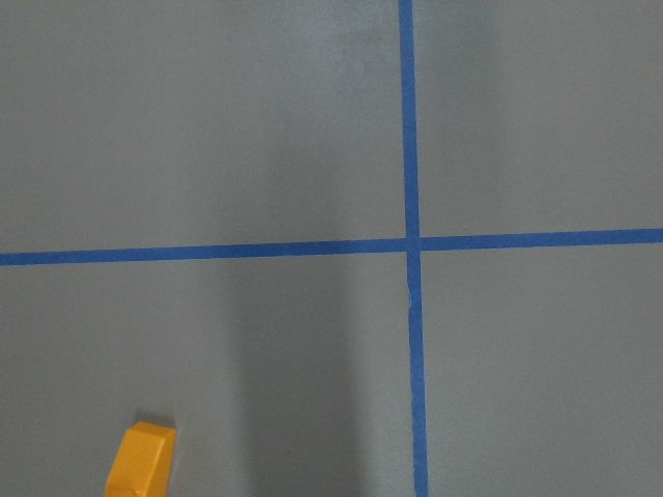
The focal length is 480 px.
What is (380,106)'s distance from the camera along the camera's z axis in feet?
1.16

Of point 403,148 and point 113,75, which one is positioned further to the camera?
point 113,75

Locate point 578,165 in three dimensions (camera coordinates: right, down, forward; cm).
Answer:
(17.3, -5.8, 33.8)

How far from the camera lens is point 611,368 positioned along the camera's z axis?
0.33 meters

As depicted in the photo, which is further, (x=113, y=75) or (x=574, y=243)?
(x=113, y=75)

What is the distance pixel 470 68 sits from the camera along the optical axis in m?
0.35

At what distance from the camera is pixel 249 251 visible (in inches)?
14.40

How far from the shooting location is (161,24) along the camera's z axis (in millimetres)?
375

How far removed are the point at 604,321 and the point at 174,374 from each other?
12.55 inches

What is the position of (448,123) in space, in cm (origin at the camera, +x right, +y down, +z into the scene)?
(8.4, -9.0, 34.8)

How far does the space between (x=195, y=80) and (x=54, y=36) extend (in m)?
0.13

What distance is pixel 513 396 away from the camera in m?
0.34

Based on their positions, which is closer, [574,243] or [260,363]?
[574,243]

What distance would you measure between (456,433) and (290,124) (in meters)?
0.26

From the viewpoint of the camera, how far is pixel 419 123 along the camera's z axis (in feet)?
1.15

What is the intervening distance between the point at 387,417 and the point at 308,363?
0.07 metres

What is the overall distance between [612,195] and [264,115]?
0.845 feet

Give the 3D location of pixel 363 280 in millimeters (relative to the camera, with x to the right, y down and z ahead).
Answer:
(22, 25, 355)

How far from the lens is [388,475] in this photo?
1.155 feet

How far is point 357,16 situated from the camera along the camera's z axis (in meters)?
0.36

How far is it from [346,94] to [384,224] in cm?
10.1
